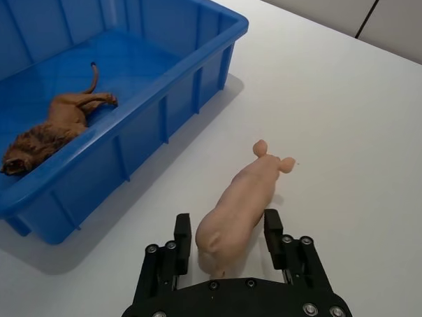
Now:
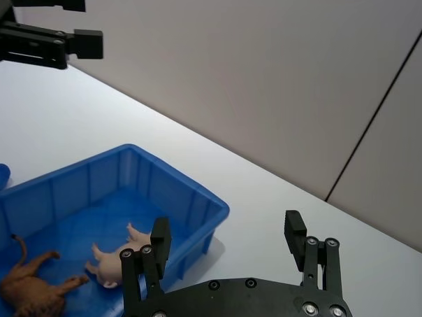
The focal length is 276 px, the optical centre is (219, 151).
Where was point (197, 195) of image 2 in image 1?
[204, 9]
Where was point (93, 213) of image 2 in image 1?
[80, 56]
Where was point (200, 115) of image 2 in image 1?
out of view
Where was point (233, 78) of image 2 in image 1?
out of view
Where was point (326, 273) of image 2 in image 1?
on the gripper
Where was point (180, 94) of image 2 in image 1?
out of view
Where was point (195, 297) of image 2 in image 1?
on the gripper
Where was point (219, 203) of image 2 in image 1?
[233, 16]
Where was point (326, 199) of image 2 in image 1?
[357, 36]
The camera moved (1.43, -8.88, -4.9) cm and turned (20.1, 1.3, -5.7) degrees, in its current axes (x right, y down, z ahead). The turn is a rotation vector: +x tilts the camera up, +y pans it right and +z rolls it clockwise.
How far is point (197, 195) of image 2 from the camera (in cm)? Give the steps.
Match in image 1: (204, 9)
Lens distortion: small
Without the rotation = (204, 9) rotated by (-20.1, -1.3, 5.7) degrees = (208, 115)
Disparity in y = 115 - 195 = -80 px
Pixels from centre = 115 - 151 = -36 px
Depth = (focal length * move down - pixels from centre * move ahead) / disparity = (276 * (-8.88) - (-36) * (-4.9)) / (-80) = (-2450.88 - 176.4) / (-80) = -2627.28 / (-80) = 32.8 cm
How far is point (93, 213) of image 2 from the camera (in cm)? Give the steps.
Match in image 1: (80, 56)
Lens distortion: small
Without the rotation = (80, 56) rotated by (-20.1, -1.3, 5.7) degrees = (86, 143)
Disparity in y = 143 - 213 = -70 px
Pixels from centre = 143 - 151 = -8 px
Depth = (focal length * move down - pixels from centre * move ahead) / disparity = (276 * (-8.88) - (-8) * (-4.9)) / (-70) = (-2450.88 - 39.2) / (-70) = -2490.08 / (-70) = 35.6 cm
